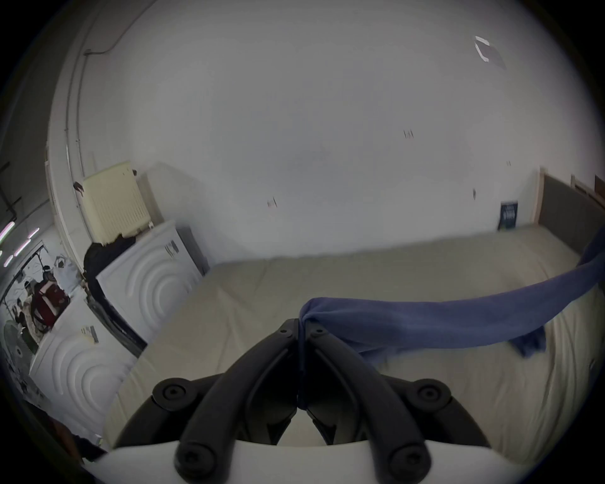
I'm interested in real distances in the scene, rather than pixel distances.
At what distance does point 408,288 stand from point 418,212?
1.407 ft

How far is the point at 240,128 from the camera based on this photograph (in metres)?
0.667

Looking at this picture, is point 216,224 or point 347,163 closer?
point 347,163

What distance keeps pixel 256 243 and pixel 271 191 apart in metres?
0.315

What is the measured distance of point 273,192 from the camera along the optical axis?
802 millimetres

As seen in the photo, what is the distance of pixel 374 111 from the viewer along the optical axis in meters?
0.538

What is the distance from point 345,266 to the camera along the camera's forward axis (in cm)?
63.6

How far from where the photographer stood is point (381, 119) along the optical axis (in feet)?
1.800

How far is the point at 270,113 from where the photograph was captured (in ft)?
2.024

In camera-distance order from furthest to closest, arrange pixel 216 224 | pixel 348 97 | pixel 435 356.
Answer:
1. pixel 216 224
2. pixel 348 97
3. pixel 435 356

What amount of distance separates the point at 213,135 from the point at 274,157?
1.130ft

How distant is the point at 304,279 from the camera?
2.077ft

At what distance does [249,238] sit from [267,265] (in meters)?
0.264

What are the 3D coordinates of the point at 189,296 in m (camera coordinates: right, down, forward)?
(-0.526, 0.251, 0.706)

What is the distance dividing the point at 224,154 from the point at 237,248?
0.538m

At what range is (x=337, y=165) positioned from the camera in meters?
0.684

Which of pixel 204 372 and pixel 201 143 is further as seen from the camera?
pixel 201 143

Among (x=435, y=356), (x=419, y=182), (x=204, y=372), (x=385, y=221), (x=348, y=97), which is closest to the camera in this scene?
(x=435, y=356)

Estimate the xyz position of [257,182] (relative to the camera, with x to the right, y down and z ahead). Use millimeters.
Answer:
(-210, -280, 794)

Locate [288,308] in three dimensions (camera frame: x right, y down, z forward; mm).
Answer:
(-43, 203, 525)

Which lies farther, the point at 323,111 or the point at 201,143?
the point at 201,143

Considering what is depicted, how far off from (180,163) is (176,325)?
847 millimetres

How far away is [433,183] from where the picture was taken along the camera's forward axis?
24.36 inches
